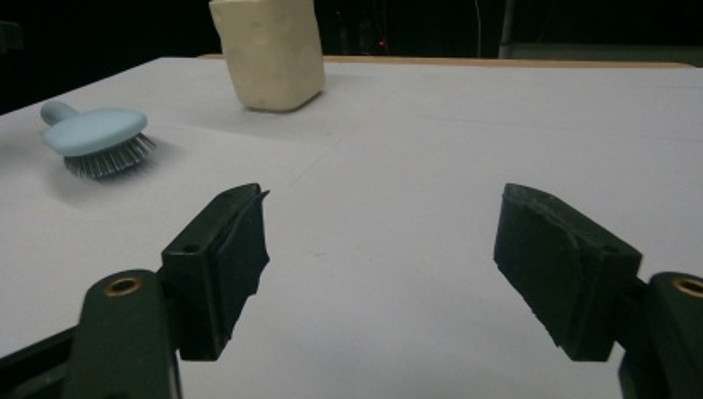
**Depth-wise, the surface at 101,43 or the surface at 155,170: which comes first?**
The surface at 155,170

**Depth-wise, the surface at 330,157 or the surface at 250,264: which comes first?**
The surface at 250,264

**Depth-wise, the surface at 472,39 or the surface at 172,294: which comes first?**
The surface at 172,294

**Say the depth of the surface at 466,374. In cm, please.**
Around 14.1 centimetres

